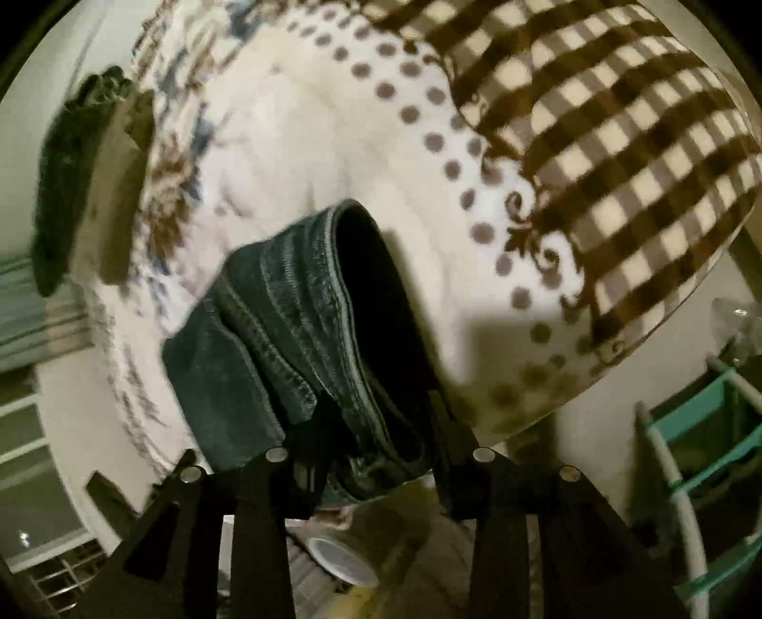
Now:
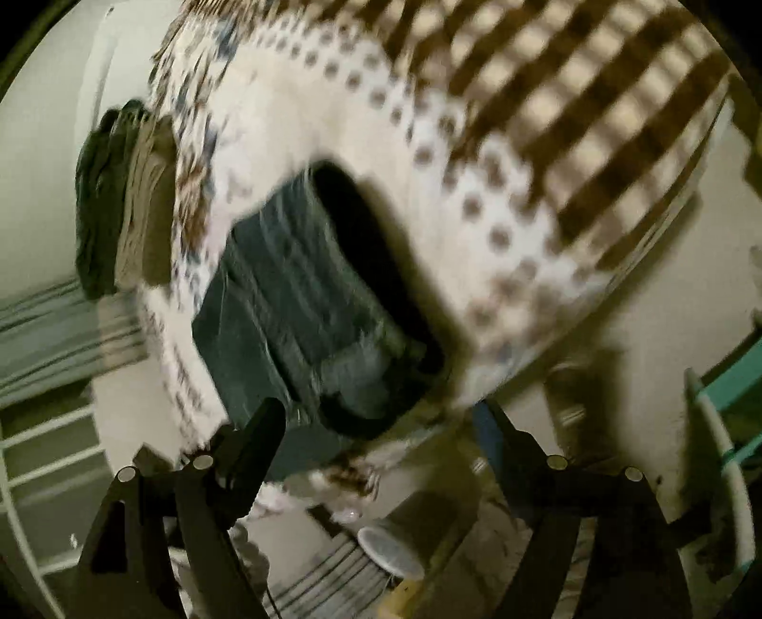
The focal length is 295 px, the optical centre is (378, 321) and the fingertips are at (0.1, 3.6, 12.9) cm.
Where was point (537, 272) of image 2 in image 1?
[563, 366]
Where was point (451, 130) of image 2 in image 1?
[516, 207]
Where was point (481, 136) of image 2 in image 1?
[547, 231]
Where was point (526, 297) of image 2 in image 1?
[548, 384]
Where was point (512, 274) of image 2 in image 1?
[542, 366]
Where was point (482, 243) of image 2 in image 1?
[522, 336]
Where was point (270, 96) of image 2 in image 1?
[293, 102]
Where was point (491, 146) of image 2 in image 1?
[555, 244]
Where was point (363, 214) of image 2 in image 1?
[390, 278]
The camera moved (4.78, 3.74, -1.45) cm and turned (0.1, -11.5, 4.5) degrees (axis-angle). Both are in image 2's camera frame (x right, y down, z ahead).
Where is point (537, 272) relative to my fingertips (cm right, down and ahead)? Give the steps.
In image 1: (563, 366)
Lens distortion: too large to triangulate
Estimated depth ≈ 12.3 cm
Right of the camera ≈ 7.5 cm
Down from the camera ≈ -2.3 cm
Offset = (right, down, depth) - fingertips = (7.5, -2.3, 12.3) - (0.1, 3.6, 12.9) = (7.4, -5.9, -0.6) cm
Between the fingers? no
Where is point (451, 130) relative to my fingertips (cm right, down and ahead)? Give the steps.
In image 1: (516, 207)
Lens distortion: noticeable, but triangulation still works here
Without the rotation = (516, 207) rotated by (-0.1, 11.5, -4.5) degrees = (585, 179)
Shift in x = 585 - 451 = 134 px
Pixels from centre = 585 - 378 = 207 px
Depth = (focal length * move right - pixels from centre * move ahead) / shift = (295 * 4.78 - 207 * (-1.45)) / 134 = (1410.1 - (-300.15)) / 134 = 1710.25 / 134 = 12.8 cm
Right of the camera ≈ 3.9 cm
Down from the camera ≈ -10.1 cm
Offset = (right, down, depth) - fingertips = (3.9, -10.1, 12.8) - (0.1, 3.6, 12.9) = (3.8, -13.7, -0.1) cm
Between the fingers? no
